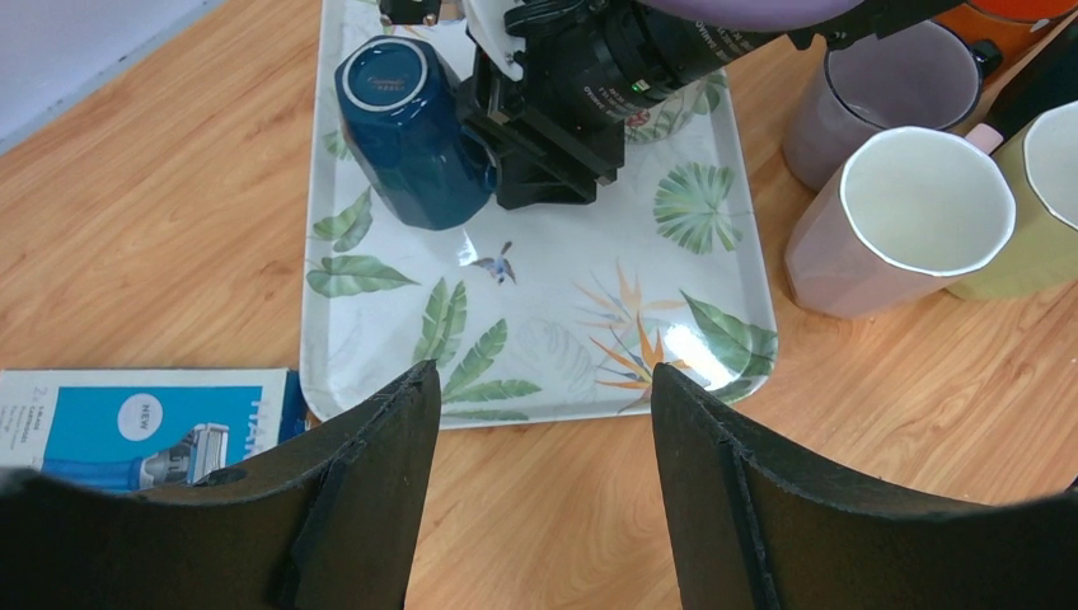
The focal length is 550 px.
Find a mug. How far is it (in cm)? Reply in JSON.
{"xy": [408, 128], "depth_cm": 29.2}
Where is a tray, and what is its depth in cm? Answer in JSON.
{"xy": [558, 305], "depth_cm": 37.3}
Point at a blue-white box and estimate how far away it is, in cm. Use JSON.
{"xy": [140, 427], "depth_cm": 33.5}
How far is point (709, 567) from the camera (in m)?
0.10
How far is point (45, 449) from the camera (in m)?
0.33
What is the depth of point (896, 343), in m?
0.36
